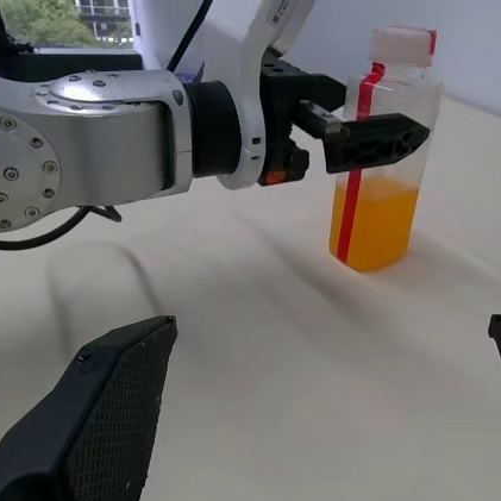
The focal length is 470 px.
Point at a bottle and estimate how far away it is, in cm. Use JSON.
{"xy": [376, 199], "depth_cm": 32.4}
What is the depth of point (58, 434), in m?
0.060
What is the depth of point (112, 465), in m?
0.069
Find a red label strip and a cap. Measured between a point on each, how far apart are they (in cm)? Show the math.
Red label strip: at (370, 82), depth ≈ 27.5 cm
Cap: at (396, 44), depth ≈ 26.6 cm
Difference across the image ≈ 2.3 cm
Depth difference = 27.5 - 26.6 = 0.9 cm
Distance = √(difference across the image² + depth difference²) = √(2.3² + 0.9²) = 2.5 cm
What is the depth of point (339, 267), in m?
0.370
